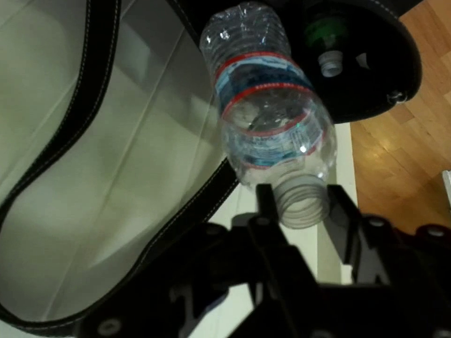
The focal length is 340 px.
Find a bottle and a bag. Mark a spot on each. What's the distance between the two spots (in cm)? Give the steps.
Bottle: at (325, 31), depth ~ 42.3 cm
Bag: at (398, 76), depth ~ 34.8 cm
Offset in the image plane ~ 9.4 cm
Depth offset = 42.3 - 34.8 = 7.5 cm
Distance = sqrt(offset in the image plane**2 + depth offset**2) = sqrt(9.4**2 + 7.5**2) = 12.0 cm
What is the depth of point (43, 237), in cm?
30.2
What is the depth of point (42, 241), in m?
0.300
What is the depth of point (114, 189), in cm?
36.5
